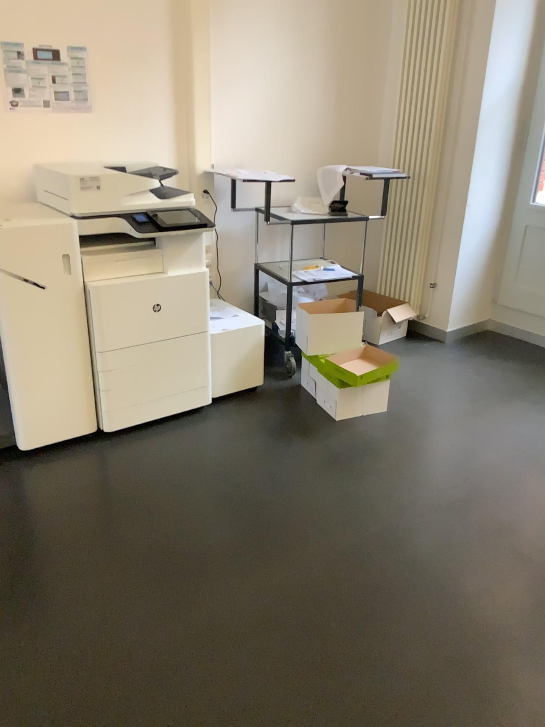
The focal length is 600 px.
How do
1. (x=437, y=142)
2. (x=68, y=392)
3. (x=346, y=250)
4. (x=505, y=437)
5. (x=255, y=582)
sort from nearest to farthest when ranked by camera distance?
(x=255, y=582), (x=68, y=392), (x=505, y=437), (x=437, y=142), (x=346, y=250)

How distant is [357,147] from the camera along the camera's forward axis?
13.8ft

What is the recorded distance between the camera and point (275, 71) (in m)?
3.62

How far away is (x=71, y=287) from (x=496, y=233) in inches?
118

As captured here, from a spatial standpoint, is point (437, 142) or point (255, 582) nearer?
point (255, 582)

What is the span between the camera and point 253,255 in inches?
153

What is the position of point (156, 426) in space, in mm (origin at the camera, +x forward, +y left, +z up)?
(2963, 568, -347)

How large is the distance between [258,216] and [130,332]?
4.69ft

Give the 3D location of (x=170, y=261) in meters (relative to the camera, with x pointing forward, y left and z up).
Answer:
(2.80, 0.47, 0.44)

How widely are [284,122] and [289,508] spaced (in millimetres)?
2481

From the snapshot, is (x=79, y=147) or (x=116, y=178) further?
(x=79, y=147)

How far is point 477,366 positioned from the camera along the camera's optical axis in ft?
12.4

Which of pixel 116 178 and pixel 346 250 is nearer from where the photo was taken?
pixel 116 178

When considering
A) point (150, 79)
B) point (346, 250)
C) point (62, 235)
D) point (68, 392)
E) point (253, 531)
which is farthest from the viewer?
point (346, 250)

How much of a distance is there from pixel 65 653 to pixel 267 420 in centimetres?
156

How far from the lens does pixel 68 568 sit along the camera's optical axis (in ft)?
6.68

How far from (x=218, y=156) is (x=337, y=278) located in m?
1.02

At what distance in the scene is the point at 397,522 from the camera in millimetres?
2314

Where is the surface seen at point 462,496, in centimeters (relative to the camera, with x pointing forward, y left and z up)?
(247, -79, -58)

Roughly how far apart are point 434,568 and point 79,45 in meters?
2.82

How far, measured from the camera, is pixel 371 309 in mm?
4215

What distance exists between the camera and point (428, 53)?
367 cm

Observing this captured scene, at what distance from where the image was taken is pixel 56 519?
7.48ft
